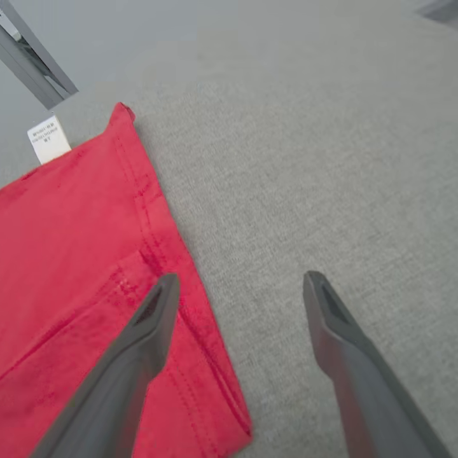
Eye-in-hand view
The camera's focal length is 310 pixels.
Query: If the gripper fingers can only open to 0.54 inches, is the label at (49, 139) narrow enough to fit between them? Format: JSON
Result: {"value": false}
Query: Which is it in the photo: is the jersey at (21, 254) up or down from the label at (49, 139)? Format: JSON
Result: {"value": "down"}
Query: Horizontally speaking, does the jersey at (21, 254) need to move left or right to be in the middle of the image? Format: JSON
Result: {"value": "right"}
